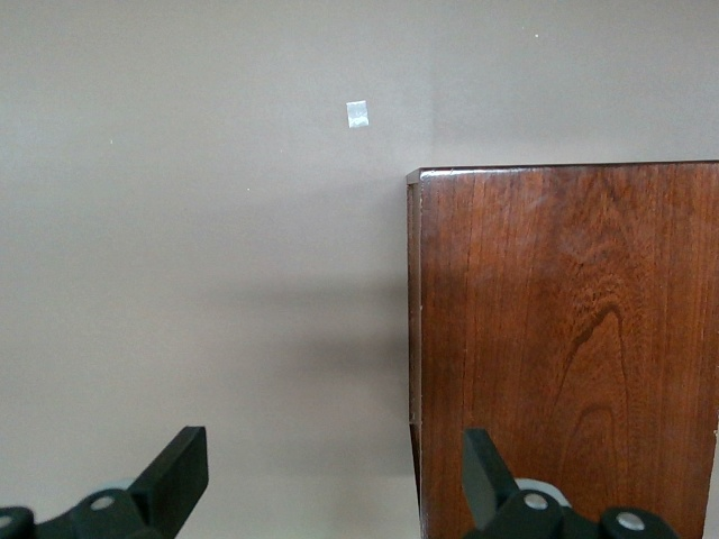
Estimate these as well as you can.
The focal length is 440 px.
Please give distance of pixel x=239, y=435 from pixel x=509, y=62.
1. 604mm
2. 1323mm
1
please estimate depth for pixel x=512, y=520
1. 67mm
2. 97mm
2
Depth of pixel x=239, y=435 from the viewer?
1. 1345mm
2. 6354mm
3. 619mm
4. 2923mm
3
Looking at this photo, is pixel x=340, y=290 farther from the camera than pixel x=549, y=462?
1. Yes
2. No
1
How far does pixel x=331, y=210 sit from pixel x=340, y=290?
1. 184mm
2. 105mm
3. 572mm
4. 325mm
2
distance from pixel x=380, y=200 to pixel x=549, y=462?
1. 341mm
2. 235mm
3. 162mm
4. 111mm
1
What's the range from the camera to pixel x=509, y=62?
1. 2084mm
2. 1307mm
3. 820mm
4. 514mm
4
